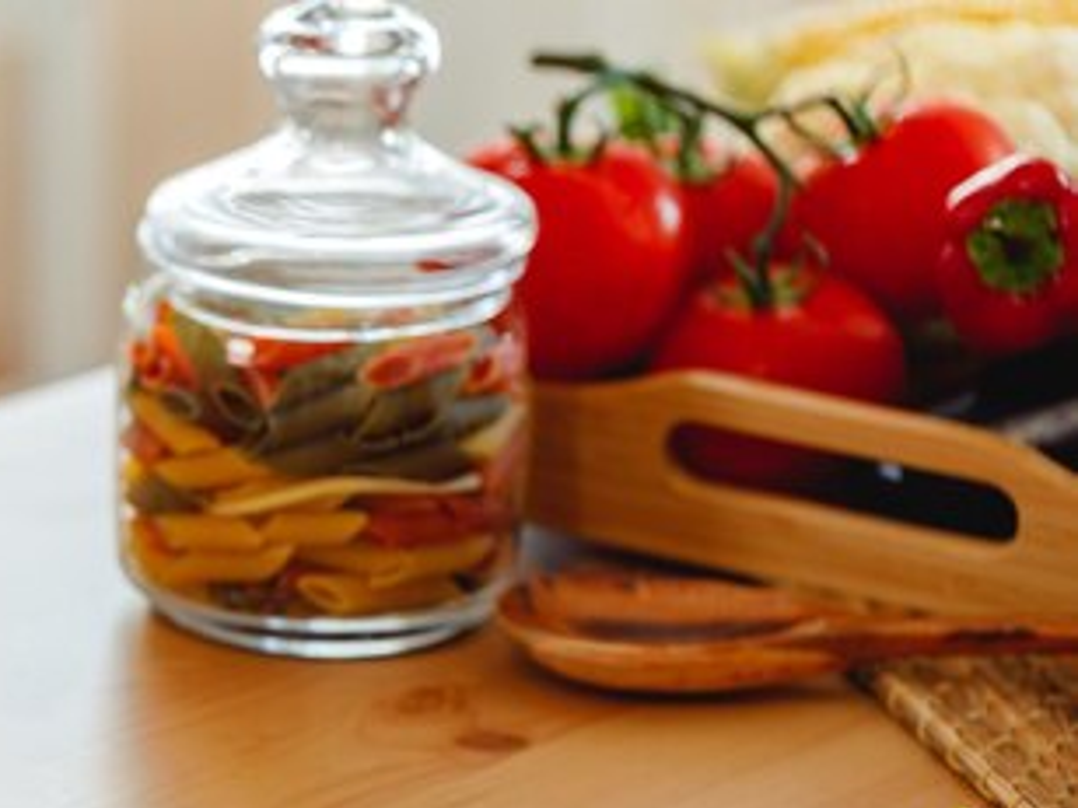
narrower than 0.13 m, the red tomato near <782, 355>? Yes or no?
Yes

